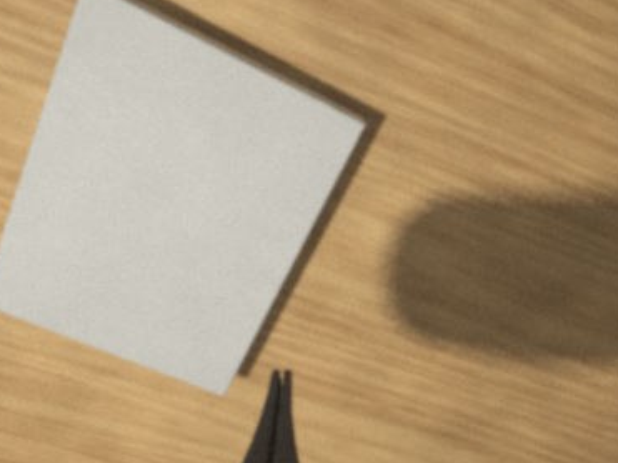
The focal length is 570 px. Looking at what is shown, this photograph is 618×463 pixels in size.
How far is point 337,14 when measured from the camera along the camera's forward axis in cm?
27.3

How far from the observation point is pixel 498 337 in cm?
33.3

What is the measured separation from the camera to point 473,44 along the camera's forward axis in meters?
0.277

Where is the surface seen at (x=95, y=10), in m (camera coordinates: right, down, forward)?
(-0.090, -0.093, 0.249)

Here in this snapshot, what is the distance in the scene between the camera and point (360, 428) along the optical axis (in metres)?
0.355

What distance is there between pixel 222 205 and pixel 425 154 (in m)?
0.108

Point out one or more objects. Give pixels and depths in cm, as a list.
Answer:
- box [164, 192]: 27.5 cm

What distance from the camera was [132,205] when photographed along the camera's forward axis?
278 millimetres

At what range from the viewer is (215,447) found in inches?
14.14

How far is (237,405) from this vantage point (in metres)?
0.348

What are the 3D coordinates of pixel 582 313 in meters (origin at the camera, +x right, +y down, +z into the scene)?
(0.162, 0.049, 0.328)

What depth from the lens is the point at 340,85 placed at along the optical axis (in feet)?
0.933
